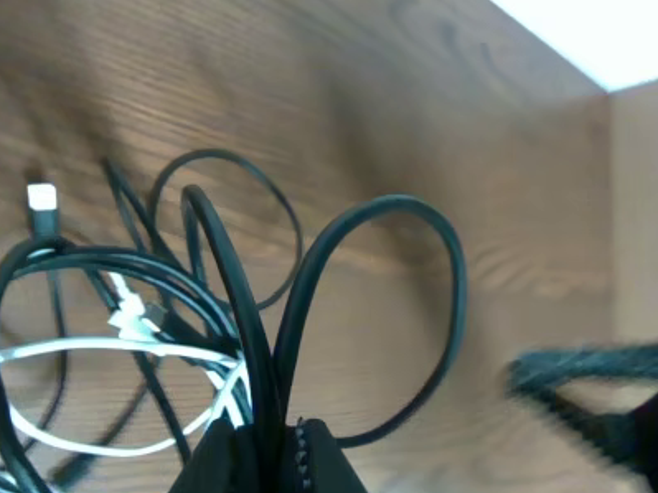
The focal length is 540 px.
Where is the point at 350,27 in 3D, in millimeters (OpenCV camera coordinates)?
(17, -197, 491)

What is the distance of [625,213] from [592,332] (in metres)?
0.206

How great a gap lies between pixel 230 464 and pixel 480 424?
0.576 m

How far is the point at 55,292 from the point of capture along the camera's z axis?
0.953 ft

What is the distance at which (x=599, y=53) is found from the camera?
32.11 inches

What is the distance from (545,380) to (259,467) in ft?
0.436

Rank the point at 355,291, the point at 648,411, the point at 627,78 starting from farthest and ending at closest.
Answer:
the point at 627,78 > the point at 355,291 > the point at 648,411

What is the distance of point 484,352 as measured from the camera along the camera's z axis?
61.4 cm

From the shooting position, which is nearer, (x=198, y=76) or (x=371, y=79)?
(x=198, y=76)

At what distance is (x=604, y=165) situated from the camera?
905 millimetres

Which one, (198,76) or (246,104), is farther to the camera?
(246,104)

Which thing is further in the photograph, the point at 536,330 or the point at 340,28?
the point at 536,330

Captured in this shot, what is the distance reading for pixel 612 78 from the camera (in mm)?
892

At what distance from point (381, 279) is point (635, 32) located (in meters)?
0.539

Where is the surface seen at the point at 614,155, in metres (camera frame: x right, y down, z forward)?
(0.457, -0.146, 0.923)

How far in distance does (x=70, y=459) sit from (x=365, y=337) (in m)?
0.262

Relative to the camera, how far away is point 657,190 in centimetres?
87.1

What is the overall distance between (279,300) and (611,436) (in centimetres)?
25.1

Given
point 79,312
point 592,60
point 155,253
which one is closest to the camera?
point 79,312

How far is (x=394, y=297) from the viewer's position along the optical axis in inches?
20.05

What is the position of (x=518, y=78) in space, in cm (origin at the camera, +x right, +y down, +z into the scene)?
(23.7, -21.3, 71.4)

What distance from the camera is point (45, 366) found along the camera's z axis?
28.5 centimetres

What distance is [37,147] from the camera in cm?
29.0
